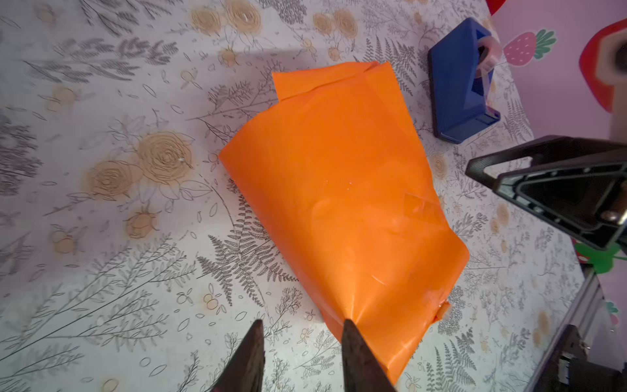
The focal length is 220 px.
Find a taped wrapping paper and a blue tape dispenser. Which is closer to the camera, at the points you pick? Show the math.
Taped wrapping paper: at (325, 162), depth ≈ 15.0 cm
Blue tape dispenser: at (464, 56), depth ≈ 31.4 cm
Depths: 15.0 < 31.4
Closer: taped wrapping paper
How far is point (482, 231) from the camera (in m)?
0.357
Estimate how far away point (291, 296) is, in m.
0.209
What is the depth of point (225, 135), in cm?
20.5
